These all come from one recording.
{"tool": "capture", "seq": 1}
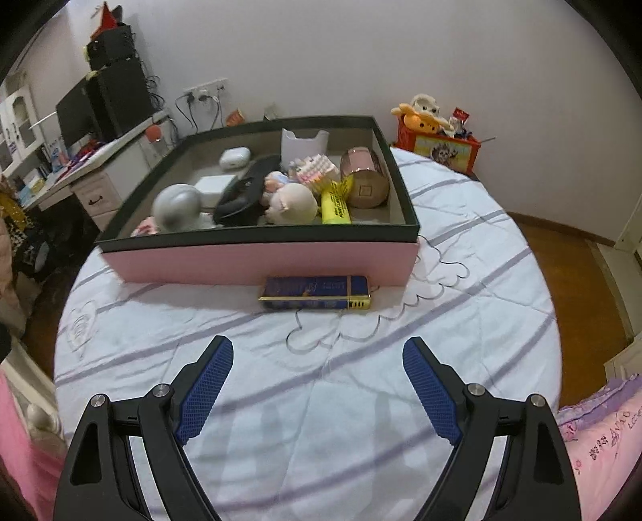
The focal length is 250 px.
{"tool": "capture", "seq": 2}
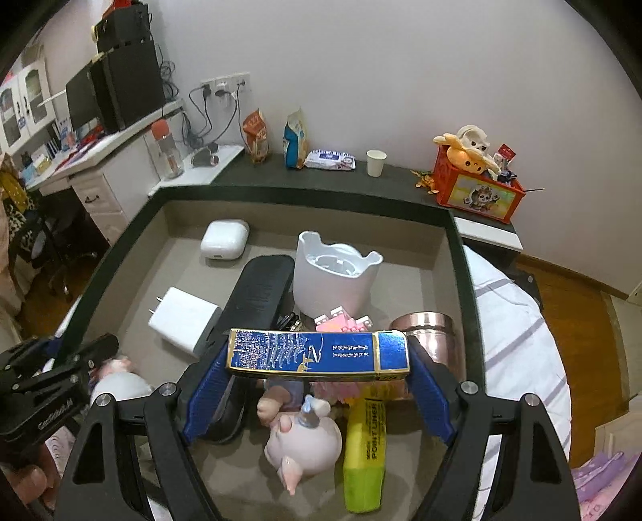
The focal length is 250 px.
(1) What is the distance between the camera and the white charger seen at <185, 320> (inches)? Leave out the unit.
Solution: 6.2
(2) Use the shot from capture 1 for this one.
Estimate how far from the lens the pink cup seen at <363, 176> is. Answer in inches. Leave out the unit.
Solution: 8.2
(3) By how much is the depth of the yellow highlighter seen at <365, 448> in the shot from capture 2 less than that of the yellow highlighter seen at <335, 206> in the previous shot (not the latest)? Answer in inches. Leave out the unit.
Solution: 4.0
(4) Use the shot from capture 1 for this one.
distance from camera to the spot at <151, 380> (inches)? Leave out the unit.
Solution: 5.7
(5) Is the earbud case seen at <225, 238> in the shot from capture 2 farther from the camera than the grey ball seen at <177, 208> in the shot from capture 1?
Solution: Yes.
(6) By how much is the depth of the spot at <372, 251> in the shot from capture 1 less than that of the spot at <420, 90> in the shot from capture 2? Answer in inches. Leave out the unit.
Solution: 19.9
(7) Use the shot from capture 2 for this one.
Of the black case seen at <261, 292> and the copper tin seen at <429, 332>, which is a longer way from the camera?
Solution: black case
